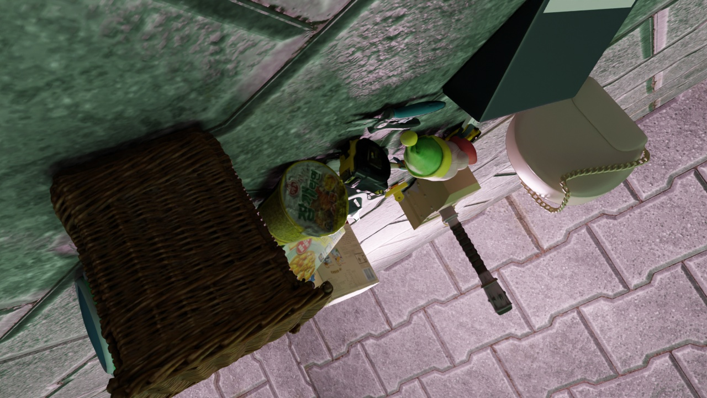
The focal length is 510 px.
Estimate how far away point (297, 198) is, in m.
0.602
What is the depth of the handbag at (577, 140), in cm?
89.0
